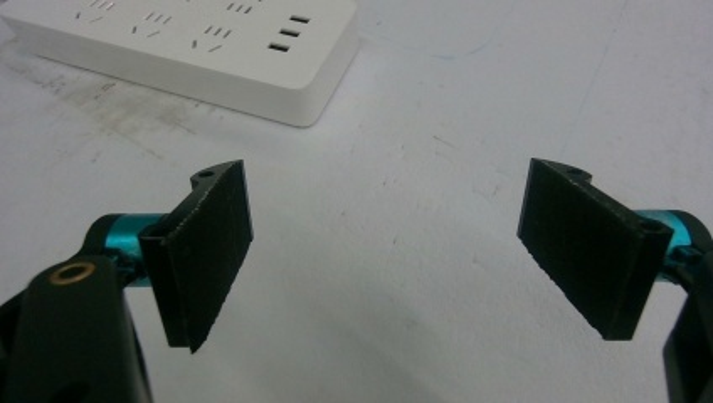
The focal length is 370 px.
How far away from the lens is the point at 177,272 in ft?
0.241

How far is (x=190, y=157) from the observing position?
7.99 inches

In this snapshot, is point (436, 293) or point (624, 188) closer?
point (436, 293)

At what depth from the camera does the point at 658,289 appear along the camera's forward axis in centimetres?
16.0

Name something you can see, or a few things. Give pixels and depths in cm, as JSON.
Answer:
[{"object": "power strip", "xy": [194, 42], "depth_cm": 20.8}]

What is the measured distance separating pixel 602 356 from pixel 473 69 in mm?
176

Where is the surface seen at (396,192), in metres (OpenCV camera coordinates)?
(0.021, -0.005, 0.189)

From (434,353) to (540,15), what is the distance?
25.0 cm

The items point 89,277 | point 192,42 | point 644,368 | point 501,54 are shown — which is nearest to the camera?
point 89,277

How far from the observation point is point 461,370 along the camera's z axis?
145mm

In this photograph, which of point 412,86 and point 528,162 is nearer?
point 528,162

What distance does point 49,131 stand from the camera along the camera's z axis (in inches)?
8.41

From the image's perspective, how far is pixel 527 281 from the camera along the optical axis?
0.163 metres

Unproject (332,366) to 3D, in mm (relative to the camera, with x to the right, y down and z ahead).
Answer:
(-9, 66, 147)

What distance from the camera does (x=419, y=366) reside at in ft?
0.479

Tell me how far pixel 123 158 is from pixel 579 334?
0.242 metres

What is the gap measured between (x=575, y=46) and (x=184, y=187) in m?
0.265

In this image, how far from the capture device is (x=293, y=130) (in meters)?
0.212
